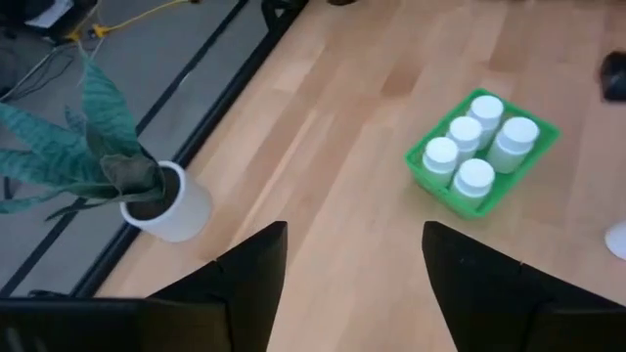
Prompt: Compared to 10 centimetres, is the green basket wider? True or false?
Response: true

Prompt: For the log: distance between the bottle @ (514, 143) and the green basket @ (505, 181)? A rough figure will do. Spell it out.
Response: six centimetres

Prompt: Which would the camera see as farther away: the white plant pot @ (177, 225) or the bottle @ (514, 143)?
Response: the white plant pot

